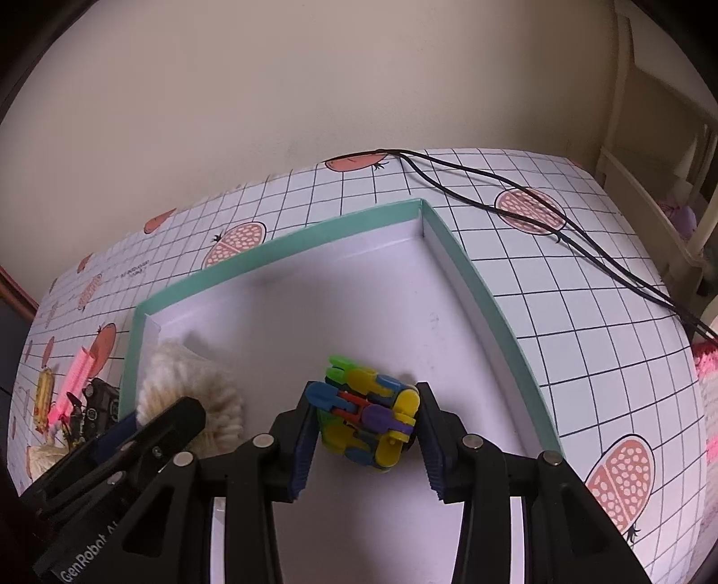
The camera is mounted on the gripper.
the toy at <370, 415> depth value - 3.6 in
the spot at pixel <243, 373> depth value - 6.0 in
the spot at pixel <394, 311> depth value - 6.2 in
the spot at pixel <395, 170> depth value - 9.4 in
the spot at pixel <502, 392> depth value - 4.8 in
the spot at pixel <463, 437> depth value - 3.1 in
